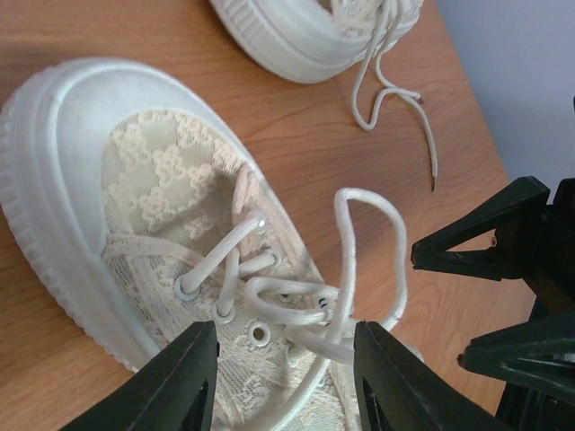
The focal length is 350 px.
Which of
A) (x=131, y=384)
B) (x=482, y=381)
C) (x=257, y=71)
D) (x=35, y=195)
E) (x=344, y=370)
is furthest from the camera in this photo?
(x=482, y=381)

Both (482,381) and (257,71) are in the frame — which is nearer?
(257,71)

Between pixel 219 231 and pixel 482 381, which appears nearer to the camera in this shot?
pixel 219 231

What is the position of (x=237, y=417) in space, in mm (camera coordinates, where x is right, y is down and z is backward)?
(-15, 67, -116)

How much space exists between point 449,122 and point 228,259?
42.4 cm

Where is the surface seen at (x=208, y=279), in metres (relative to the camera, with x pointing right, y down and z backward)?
(-0.027, 0.022, -0.125)

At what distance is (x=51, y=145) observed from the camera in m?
0.106

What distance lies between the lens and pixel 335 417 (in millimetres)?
129

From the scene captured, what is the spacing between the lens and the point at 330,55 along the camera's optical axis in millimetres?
248

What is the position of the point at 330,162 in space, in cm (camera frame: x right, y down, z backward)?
(3.5, -4.2, -27.0)

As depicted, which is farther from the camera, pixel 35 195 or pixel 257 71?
pixel 257 71

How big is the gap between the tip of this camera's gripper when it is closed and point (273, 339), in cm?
3.5

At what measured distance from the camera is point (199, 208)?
15.1cm

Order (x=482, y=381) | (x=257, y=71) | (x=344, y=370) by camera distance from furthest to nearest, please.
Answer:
(x=482, y=381)
(x=257, y=71)
(x=344, y=370)

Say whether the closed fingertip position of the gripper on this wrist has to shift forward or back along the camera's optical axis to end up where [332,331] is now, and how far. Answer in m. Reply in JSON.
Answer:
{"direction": "forward", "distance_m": 0.021}

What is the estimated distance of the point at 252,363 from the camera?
0.121 m

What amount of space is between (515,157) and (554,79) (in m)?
0.130

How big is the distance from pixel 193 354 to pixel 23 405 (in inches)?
3.49

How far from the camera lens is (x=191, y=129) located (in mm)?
138

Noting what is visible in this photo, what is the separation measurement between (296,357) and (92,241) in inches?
3.18

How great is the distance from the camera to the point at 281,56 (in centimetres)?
22.7

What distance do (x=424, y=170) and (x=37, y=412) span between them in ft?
1.197

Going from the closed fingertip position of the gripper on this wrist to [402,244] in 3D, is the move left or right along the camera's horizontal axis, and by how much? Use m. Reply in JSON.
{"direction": "right", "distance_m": 0.058}

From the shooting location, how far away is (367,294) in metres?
0.258

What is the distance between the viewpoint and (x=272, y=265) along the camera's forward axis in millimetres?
147

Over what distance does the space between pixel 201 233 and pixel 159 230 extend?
1.8 cm

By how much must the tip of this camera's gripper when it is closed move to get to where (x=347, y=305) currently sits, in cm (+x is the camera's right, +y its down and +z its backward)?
(2.1, -0.4, -2.6)
